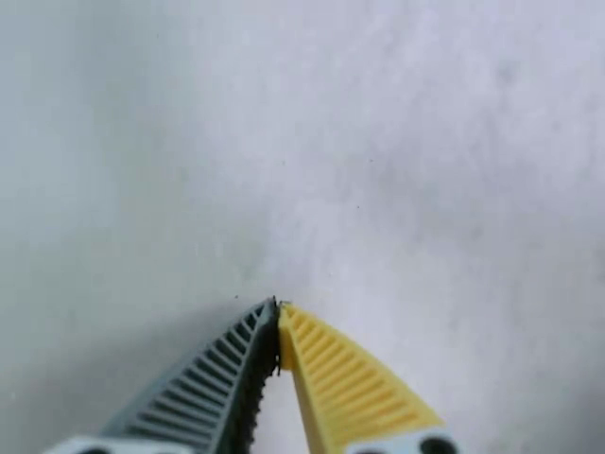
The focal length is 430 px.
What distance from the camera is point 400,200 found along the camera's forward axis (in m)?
0.15

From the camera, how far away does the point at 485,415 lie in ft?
0.45

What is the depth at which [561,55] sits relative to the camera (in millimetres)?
161

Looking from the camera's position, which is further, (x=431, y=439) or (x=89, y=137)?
(x=89, y=137)

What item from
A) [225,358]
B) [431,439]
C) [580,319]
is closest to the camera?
[431,439]

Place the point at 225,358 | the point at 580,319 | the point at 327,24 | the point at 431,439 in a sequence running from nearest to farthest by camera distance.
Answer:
the point at 431,439
the point at 225,358
the point at 580,319
the point at 327,24

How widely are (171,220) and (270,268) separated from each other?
0.04 metres

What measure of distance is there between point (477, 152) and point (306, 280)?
0.251ft

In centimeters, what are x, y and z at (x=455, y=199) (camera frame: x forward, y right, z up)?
(15.0, 5.3, 1.0)

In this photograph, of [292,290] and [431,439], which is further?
[292,290]

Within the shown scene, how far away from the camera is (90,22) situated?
165 millimetres

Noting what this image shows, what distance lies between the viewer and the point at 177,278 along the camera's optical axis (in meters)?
0.15

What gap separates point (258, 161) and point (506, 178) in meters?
0.09

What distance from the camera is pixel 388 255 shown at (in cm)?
14.7

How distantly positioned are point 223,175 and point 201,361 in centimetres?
7.5

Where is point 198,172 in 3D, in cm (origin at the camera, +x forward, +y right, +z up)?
(15.3, -3.8, 2.0)

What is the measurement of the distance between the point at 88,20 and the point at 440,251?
0.16 m

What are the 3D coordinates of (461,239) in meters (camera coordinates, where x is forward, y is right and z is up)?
(0.148, 0.054, -0.004)

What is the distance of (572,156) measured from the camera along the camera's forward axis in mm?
153

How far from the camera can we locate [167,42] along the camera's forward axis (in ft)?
0.54

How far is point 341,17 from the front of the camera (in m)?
0.17

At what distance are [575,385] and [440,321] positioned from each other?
0.05 m
